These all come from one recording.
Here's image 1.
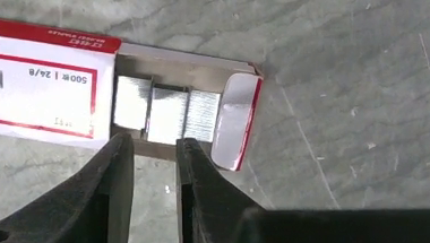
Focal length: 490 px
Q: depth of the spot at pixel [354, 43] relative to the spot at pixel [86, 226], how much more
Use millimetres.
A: 80 mm
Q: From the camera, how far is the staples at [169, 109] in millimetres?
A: 168 mm
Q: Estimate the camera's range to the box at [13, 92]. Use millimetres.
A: 159 mm
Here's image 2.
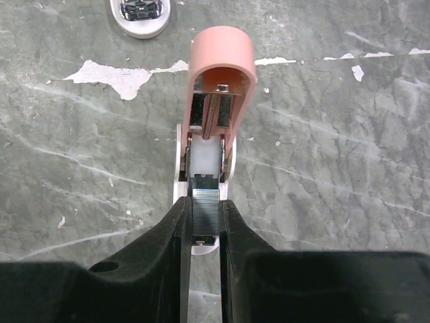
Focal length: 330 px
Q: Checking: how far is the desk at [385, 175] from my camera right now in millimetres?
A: 190 mm
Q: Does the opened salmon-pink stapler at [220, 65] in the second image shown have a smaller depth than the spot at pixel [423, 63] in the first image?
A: yes
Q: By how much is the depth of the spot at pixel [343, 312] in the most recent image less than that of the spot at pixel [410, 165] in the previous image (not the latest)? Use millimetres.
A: 153 mm
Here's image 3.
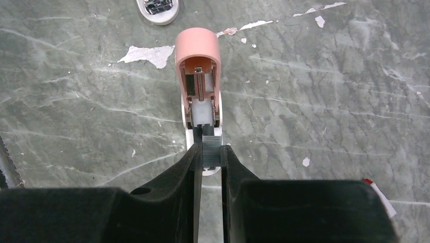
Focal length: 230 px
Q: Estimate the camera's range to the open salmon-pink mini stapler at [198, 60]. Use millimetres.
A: 107 mm
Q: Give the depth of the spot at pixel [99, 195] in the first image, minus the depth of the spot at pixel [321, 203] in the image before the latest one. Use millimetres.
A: -89 mm
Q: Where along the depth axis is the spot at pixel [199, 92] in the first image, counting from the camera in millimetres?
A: 169 mm
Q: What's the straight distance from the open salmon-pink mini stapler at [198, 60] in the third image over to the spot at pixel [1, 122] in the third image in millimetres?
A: 166 mm
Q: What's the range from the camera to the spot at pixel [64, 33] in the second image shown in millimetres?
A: 156 mm
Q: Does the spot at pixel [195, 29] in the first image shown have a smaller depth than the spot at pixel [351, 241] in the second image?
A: yes
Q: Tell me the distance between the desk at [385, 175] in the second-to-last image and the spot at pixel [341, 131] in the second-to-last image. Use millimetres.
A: 38 mm
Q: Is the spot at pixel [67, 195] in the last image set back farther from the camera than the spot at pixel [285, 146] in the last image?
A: no
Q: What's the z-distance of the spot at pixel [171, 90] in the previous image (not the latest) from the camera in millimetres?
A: 166 mm
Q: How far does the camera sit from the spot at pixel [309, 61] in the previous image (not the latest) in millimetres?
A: 176 mm
